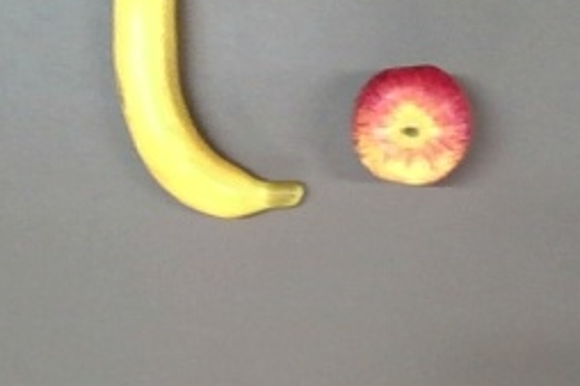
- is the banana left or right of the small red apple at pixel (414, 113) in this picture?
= left
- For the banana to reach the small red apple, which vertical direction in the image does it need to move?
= up
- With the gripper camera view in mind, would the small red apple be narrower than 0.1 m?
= Yes.
